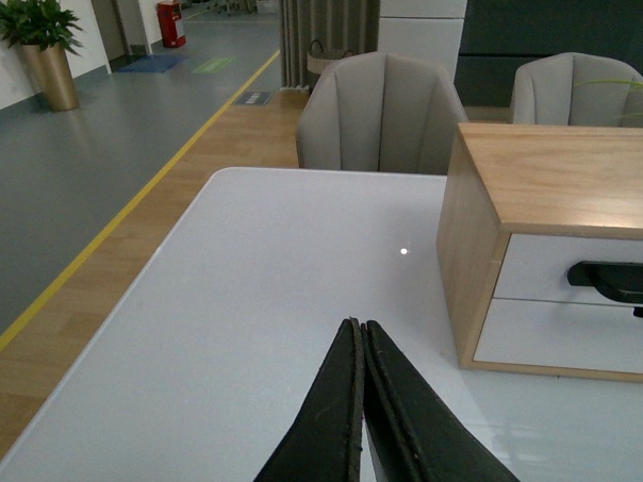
Compare pixel (221, 314) with pixel (580, 104): which one is closer to the camera? Answer in a sentence.
In the comparison between pixel (221, 314) and pixel (580, 104), the closer to the camera is pixel (221, 314).

Who's farther from the camera here, pixel (160, 275) or pixel (434, 93)? Answer in a sentence.
Comparing pixel (160, 275) with pixel (434, 93), the object at greater depth is pixel (434, 93).

depth from camera for pixel (396, 354)
[inches] Answer in a sentence.
Relative to the camera, pixel (396, 354) sits at a depth of 3.3 inches.

Looking at this photo, what's the depth of pixel (382, 349) (inches)? Answer in a sentence.
The z-distance from the camera to pixel (382, 349) is 3.4 inches.

Checking: how far is pixel (547, 419) from my camera right now (inches)? Answer in a sentence.
The depth of pixel (547, 419) is 17.0 inches.

